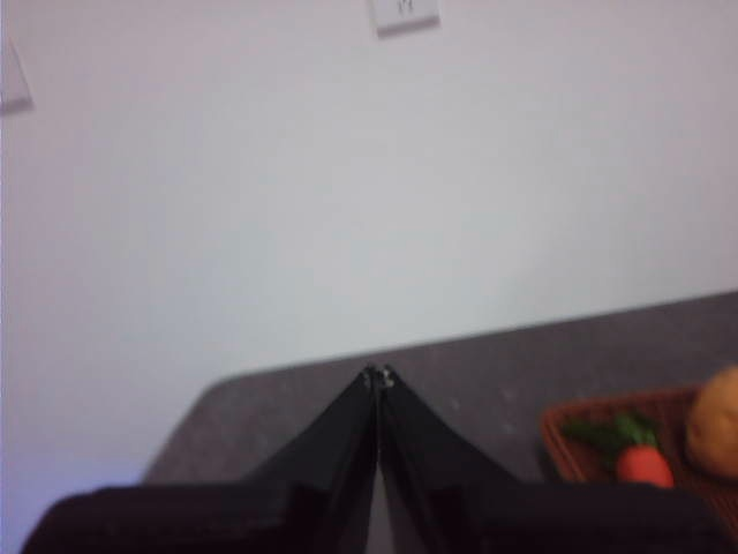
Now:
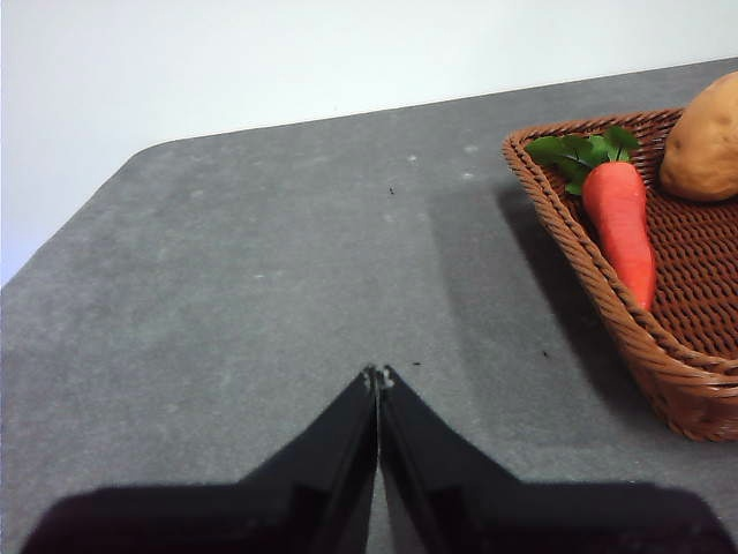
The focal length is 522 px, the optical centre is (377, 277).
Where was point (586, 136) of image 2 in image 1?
[613, 418]
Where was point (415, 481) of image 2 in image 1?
on the gripper
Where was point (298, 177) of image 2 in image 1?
hidden
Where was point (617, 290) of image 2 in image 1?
out of view
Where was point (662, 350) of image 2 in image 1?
out of view
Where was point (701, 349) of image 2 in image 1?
out of view
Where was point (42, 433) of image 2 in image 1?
out of view
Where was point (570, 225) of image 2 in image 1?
hidden
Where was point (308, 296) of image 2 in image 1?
out of view
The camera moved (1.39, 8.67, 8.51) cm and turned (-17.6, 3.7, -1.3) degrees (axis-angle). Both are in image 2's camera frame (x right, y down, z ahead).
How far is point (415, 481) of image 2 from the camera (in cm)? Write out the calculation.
In image 1: it moves with the camera, so can't triangulate
Depth ~ 8.0 cm
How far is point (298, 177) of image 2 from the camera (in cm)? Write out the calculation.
In image 1: hidden, so can't triangulate
Depth ~ 57.5 cm
